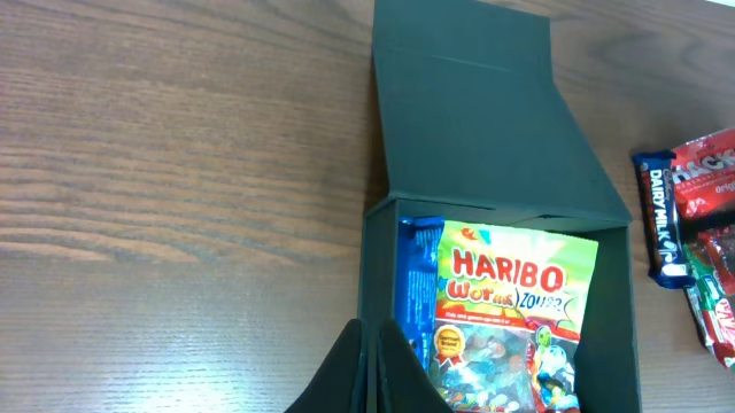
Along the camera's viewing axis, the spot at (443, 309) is 30.5 cm out.
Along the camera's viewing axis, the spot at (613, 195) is 30.2 cm out.
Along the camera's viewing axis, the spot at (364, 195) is 32.7 cm out.
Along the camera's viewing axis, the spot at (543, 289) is 32.3 cm out.
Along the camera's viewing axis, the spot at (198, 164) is 29.7 cm out.
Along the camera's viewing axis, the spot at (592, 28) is 42.9 cm out.
